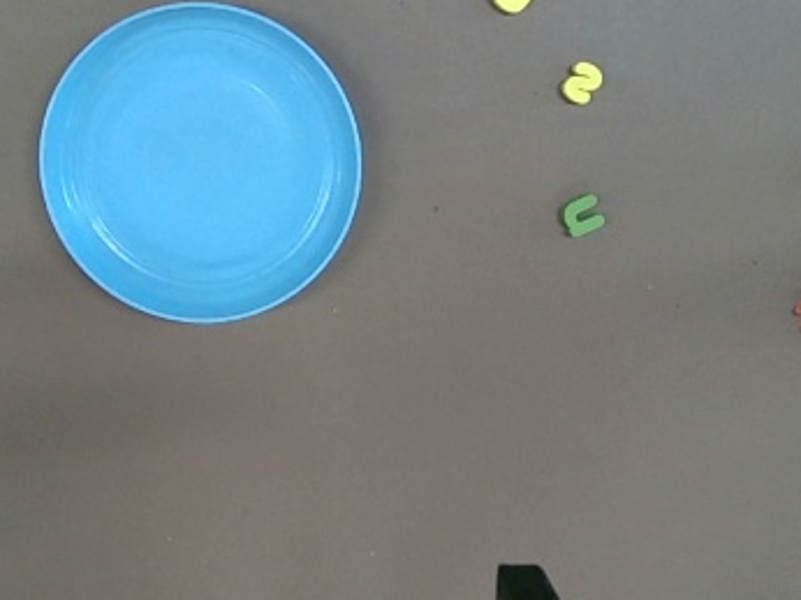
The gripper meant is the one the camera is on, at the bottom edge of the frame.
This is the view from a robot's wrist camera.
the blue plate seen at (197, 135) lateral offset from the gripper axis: left: 5.1 centimetres
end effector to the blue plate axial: 41.4 centimetres
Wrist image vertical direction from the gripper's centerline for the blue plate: up
